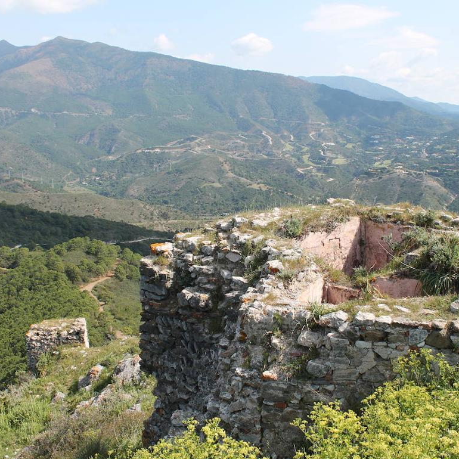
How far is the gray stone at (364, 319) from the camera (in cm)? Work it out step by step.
Endpoints: (353, 318), (375, 320)
Actual span: about 29.0 cm
Apparent span = sqrt((375 - 353)^2 + (320 - 318)^2) = 22 px
Focal length: about 400 px
Distance from the camera = focal length * actual span / apparent span = 400 * 29.0 / 22 = 527.3 cm
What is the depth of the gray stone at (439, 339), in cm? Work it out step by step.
Endpoints: (425, 340), (450, 340)
Actual span: about 32.7 cm
Apparent span = 450 - 425 = 25 px
Distance from the camera = focal length * actual span / apparent span = 400 * 32.7 / 25 = 523.2 cm
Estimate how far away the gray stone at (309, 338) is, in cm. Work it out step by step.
Endpoints: (297, 339), (321, 339)
Actual span: about 33.8 cm
Apparent span = 321 - 297 = 24 px
Distance from the camera = focal length * actual span / apparent span = 400 * 33.8 / 24 = 563.3 cm
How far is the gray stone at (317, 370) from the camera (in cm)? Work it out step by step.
Endpoints: (305, 368), (330, 368)
Actual span: about 32.7 cm
Apparent span = 330 - 305 = 25 px
Distance from the camera = focal length * actual span / apparent span = 400 * 32.7 / 25 = 523.2 cm
